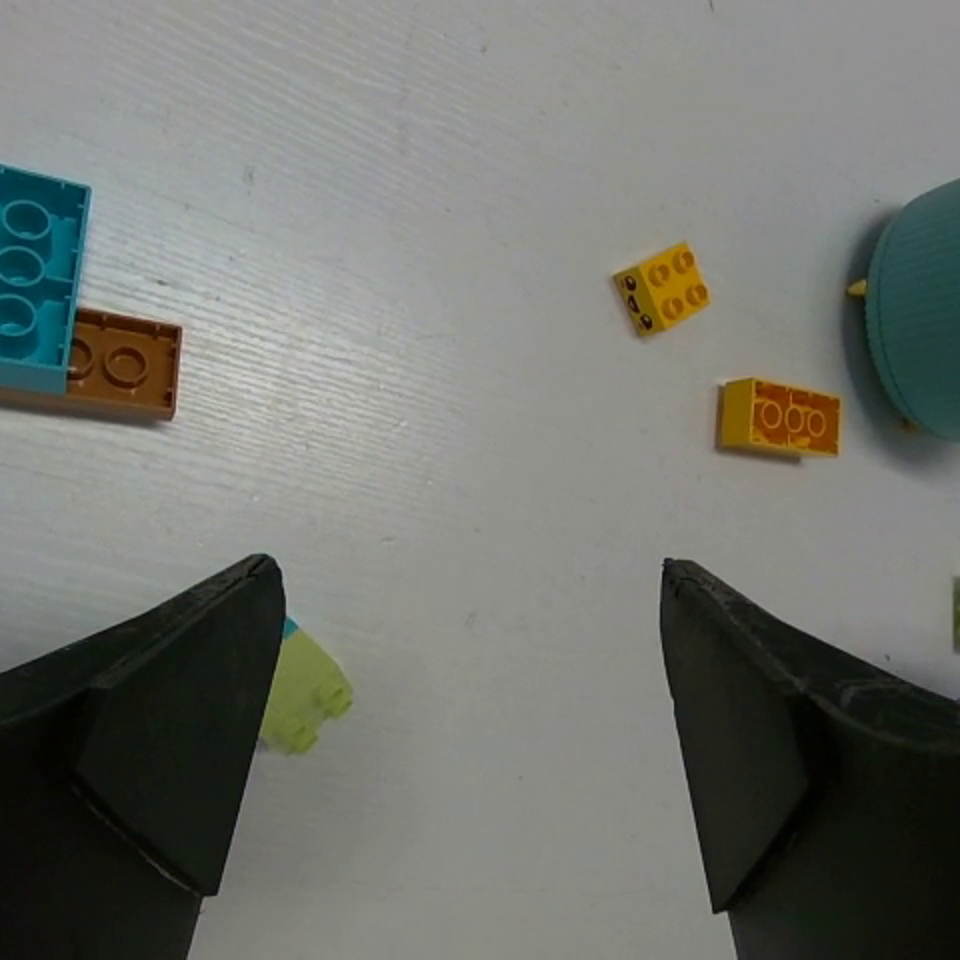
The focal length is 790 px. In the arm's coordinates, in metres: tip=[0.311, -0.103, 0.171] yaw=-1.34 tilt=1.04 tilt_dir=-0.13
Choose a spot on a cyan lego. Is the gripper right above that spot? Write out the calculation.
Cyan lego: at (21, 239)
Spot straight below the gripper: (263, 556)
Offset right in the picture ≈ -0.079 m
Offset up in the picture ≈ 0.095 m
Picture right, in the arm's axes = (cos(yaw), sin(yaw)) = (cos(-1.34), sin(-1.34)) = (0.229, -0.973)
Picture up, in the arm's axes = (-sin(yaw), cos(yaw)) = (0.973, 0.229)
Move = offset right × picture right + offset up × picture up = -0.079 × (0.229, -0.973) + 0.095 × (0.973, 0.229) = (0.074, 0.099) m
Target = tip + move = (0.311, -0.103) + (0.074, 0.099) = (0.385, -0.004) m
Distance to move = √(0.074² + 0.099²) = 0.124 m
Lined up (within 0.02 m)? 0.124 ≥ 0.02, so no
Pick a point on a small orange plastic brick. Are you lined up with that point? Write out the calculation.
Small orange plastic brick: at (665, 291)
Spot straight below the gripper: (263, 556)
Offset right in the picture ≈ 0.168 m
Offset up in the picture ≈ 0.118 m
Picture right, in the arm's axes = (cos(yaw), sin(yaw)) = (cos(-1.34), sin(-1.34)) = (0.229, -0.973)
Picture up, in the arm's axes = (-sin(yaw), cos(yaw)) = (0.973, 0.229)
Move = offset right × picture right + offset up × picture up = 0.168 × (0.229, -0.973) + 0.118 × (0.973, 0.229) = (0.153, -0.136) m
Target = tip + move = (0.311, -0.103) + (0.153, -0.136) = (0.464, -0.239) m
Distance to move = √(0.153² + (-0.136)²) = 0.205 m
Lined up (within 0.02 m)? 0.205 ≥ 0.02, so no
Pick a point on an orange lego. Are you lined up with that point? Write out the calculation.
Orange lego: at (773, 419)
Spot straight below the gripper: (263, 556)
Offset right in the picture ≈ 0.238 m
Offset up in the picture ≈ 0.064 m
Picture right, in the arm's axes = (cos(yaw), sin(yaw)) = (cos(-1.34), sin(-1.34)) = (0.229, -0.973)
Picture up, in the arm's axes = (-sin(yaw), cos(yaw)) = (0.973, 0.229)
Move = offset right × picture right + offset up × picture up = 0.238 × (0.229, -0.973) + 0.064 × (0.973, 0.229) = (0.117, -0.217) m
Target = tip + move = (0.311, -0.103) + (0.117, -0.217) = (0.428, -0.320) m
Distance to move = √(0.117² + (-0.217)²) = 0.247 m
Lined up (within 0.02 m)? 0.247 ≥ 0.02, so no
